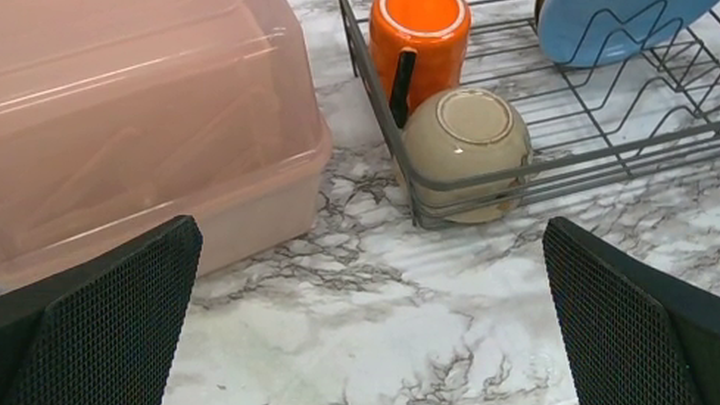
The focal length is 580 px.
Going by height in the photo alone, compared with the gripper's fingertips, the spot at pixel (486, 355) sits lower.
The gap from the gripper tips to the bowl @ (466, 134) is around 28.2 cm.
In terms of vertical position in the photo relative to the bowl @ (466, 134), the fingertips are further down.
